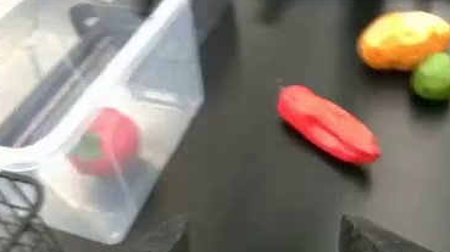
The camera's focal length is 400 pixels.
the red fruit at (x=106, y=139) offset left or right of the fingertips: left: 4.1 inches
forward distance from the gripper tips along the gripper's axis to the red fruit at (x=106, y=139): 7.5 inches
